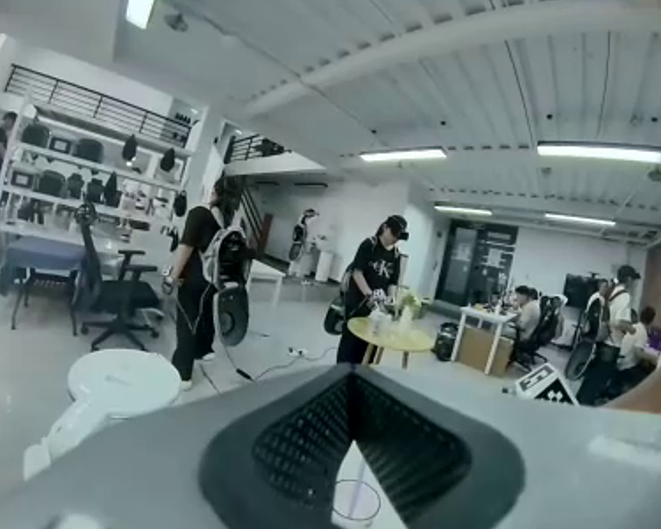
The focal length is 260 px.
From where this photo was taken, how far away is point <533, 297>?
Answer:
3.39 m.
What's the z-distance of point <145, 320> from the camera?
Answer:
I'd estimate 2.33 m.
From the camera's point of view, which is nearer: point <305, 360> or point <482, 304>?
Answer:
That would be point <305, 360>.
